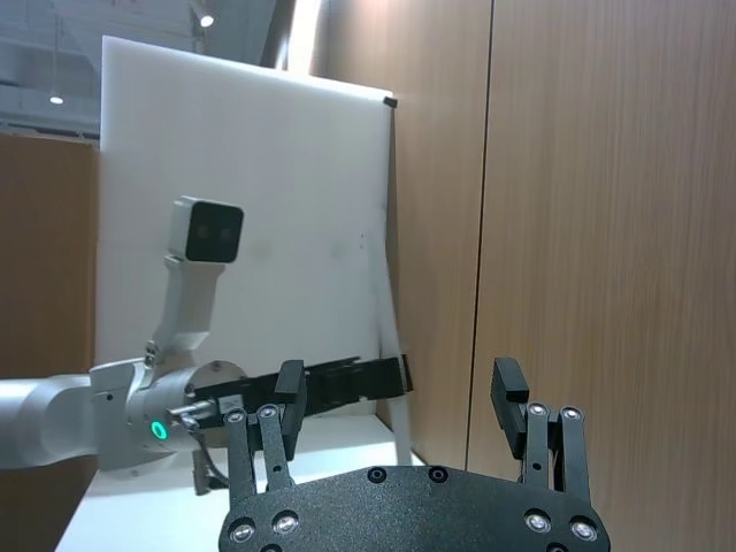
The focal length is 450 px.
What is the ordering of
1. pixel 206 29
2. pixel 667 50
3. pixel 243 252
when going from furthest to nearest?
1. pixel 206 29
2. pixel 243 252
3. pixel 667 50

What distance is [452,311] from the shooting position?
675 millimetres

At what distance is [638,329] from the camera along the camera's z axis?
0.385 metres

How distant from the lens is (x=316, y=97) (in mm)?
853

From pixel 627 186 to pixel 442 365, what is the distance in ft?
1.286

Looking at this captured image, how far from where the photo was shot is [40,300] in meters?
0.714

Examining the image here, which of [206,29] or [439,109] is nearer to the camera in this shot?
[439,109]

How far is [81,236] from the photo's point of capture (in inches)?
28.70

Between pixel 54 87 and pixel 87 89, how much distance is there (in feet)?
0.809

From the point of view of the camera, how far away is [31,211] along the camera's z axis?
2.299 feet

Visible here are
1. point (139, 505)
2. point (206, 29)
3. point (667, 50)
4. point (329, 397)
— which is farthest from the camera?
point (206, 29)

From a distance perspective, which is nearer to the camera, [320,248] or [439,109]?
[439,109]

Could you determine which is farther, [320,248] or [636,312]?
[320,248]

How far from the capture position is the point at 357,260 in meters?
0.908

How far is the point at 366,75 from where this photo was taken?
107.9 cm

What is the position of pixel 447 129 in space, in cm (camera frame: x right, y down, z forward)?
(12.0, -22.7, 69.8)

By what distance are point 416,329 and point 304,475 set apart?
29.6cm

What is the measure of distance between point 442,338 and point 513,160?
291mm

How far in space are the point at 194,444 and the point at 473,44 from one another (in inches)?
24.19

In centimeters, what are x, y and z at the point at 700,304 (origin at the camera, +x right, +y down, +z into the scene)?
(24.8, 2.1, 33.6)

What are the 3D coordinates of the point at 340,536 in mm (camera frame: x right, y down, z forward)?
(-7, 61, 105)

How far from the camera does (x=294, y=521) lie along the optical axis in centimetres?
11.0

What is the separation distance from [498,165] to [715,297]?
0.307 m
